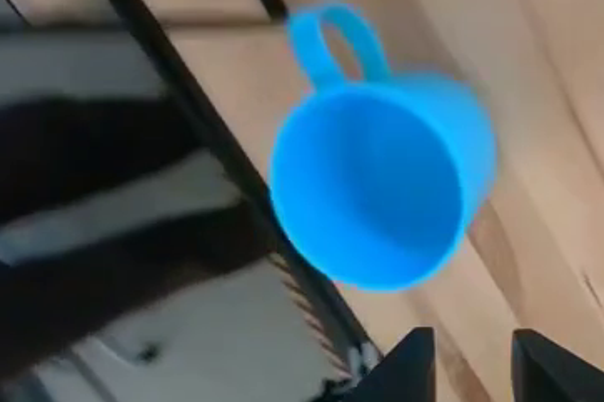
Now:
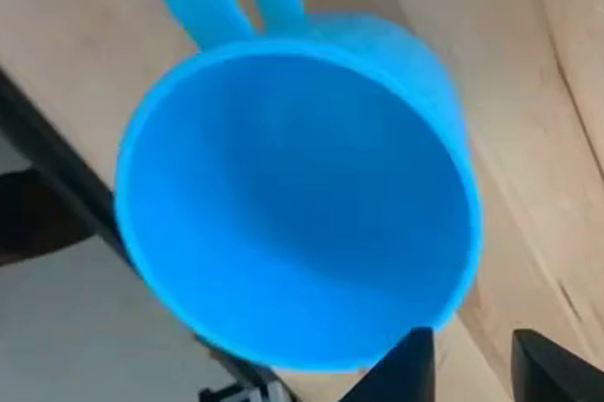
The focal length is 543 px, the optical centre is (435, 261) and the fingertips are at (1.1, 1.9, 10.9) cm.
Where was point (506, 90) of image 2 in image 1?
[533, 124]
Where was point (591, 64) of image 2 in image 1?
[594, 104]
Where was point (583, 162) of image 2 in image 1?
[593, 179]
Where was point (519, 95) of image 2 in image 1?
[542, 127]
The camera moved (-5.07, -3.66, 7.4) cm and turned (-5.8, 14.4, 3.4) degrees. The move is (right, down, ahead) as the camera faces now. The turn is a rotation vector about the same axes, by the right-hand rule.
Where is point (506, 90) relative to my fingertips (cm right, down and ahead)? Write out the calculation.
Same point in image 1: (533, 124)
Lens distortion: small
Without the rotation = (533, 124) rotated by (5.8, -14.4, -3.4) degrees = (386, 64)
Parallax in x = 386 - 506 = -120 px
Pixels from centre = 386 - 435 = -49 px
Depth = (focal length * move right - pixels from centre * move ahead) / parallax = (543 * (-5.07) - (-49) * 7.4) / (-120) = (-2753.01 - (-362.6)) / (-120) = -2390.41 / (-120) = 19.9 cm
Right of the camera = (x - centre x) * depth / focal length = (506 - 435) * 19.9 / 543 = 2.6 cm
Down from the camera = (y - centre y) * depth / focal length = (90 - 261) * 19.9 / 543 = -6.3 cm
From the fingertips = (right, down, depth) - fingertips = (2.6, -6.3, 19.9) - (1.1, 1.9, 10.9) = (1.5, -8.2, 9.0) cm
Would the fingertips close on that exact spot? no
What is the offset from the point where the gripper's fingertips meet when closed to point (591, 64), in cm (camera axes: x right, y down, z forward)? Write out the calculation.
Same point in image 1: (594, 104)
Lens distortion: small
Without the rotation = (594, 104) rotated by (5.8, -14.4, -3.4) degrees = (445, 44)
Parallax in x = 445 - 591 = -146 px
Pixels from centre = 445 - 435 = 10 px
Depth = (focal length * move right - pixels from centre * move ahead) / parallax = (543 * (-5.07) - 10 * 7.4) / (-146) = (-2753.01 - 74) / (-146) = -2827.01 / (-146) = 19.4 cm
Right of the camera = (x - centre x) * depth / focal length = (591 - 435) * 19.4 / 543 = 5.6 cm
Down from the camera = (y - centre y) * depth / focal length = (64 - 261) * 19.4 / 543 = -7.0 cm
From the fingertips = (right, down, depth) - fingertips = (5.6, -7.0, 19.4) - (1.1, 1.9, 10.9) = (4.5, -8.9, 8.5) cm
Would the fingertips close on that exact spot? no
